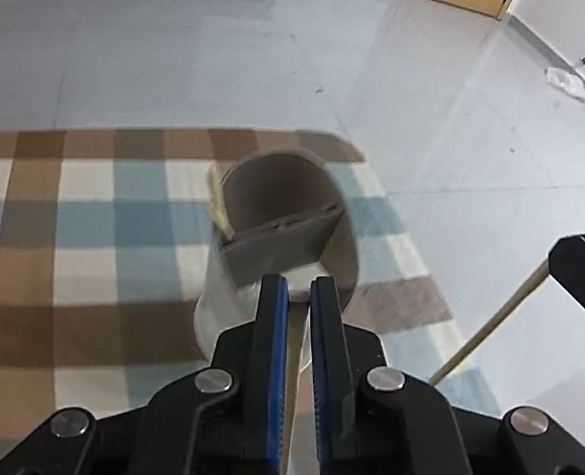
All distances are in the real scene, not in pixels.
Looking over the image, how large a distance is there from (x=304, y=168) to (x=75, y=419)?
27.9 centimetres

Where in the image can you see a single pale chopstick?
[292, 386]

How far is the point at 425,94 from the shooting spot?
156.1 cm

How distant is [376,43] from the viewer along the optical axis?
5.681 ft

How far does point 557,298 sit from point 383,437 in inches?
48.85

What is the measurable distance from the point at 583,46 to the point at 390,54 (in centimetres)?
149.2

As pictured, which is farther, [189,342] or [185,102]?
[185,102]

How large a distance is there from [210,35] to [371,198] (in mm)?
1084

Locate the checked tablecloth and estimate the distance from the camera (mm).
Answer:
(34,266), 388 mm

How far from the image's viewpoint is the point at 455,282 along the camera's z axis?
3.341 ft

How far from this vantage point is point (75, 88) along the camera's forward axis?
1061 mm

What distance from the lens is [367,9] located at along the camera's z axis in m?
1.962

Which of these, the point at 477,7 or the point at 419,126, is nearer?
the point at 419,126

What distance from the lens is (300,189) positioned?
34.3cm

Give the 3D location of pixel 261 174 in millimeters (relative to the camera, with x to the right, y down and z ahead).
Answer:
(-22, -44, 319)

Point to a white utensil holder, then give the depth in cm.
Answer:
[222,304], 31.7 cm

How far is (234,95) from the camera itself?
122.8cm

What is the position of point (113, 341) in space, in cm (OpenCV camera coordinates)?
(-15.4, 9.3, 37.5)

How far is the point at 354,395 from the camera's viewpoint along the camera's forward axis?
0.083 m

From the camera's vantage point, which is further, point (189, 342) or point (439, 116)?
point (439, 116)
